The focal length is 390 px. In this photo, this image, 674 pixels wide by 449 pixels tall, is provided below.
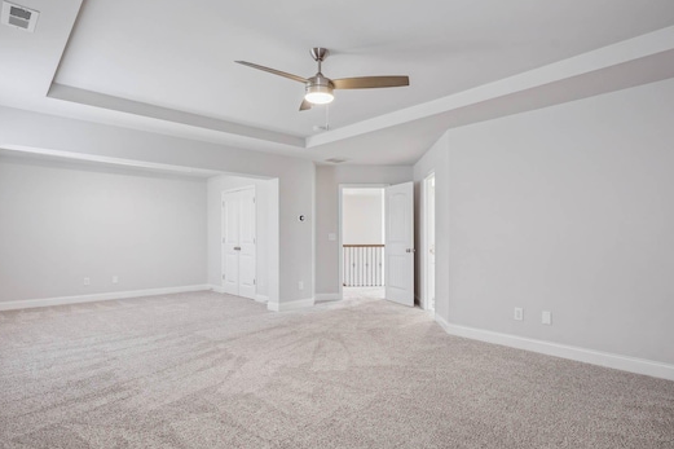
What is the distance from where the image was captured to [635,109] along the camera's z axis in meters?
3.38

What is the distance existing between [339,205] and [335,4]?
498 centimetres

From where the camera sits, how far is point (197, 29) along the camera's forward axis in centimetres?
288

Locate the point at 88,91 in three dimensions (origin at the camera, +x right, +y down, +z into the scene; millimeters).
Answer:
(-2484, -1329, 4073)

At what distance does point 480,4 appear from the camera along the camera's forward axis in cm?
250

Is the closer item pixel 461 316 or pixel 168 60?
pixel 168 60

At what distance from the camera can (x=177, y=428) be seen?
8.05 ft

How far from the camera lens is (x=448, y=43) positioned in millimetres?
3005

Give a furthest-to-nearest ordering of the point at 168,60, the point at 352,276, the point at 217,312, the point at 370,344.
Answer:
the point at 352,276
the point at 217,312
the point at 370,344
the point at 168,60

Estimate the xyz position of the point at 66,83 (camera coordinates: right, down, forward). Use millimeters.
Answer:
(-2568, -1336, 3879)

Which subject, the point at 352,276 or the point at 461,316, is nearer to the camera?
the point at 461,316

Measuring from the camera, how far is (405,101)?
14.0 feet

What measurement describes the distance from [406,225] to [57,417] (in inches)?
209

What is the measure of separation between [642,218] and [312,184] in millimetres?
4787

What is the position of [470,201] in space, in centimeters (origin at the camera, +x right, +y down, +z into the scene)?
(161, -28, 462)

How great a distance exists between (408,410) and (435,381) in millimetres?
640

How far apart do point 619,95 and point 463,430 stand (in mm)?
3236

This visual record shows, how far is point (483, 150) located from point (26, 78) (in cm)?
447

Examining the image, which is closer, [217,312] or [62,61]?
[62,61]

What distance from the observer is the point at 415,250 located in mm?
6895

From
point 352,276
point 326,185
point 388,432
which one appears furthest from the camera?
point 352,276

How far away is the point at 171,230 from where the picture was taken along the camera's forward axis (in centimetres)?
840

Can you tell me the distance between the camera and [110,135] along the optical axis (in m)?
4.73
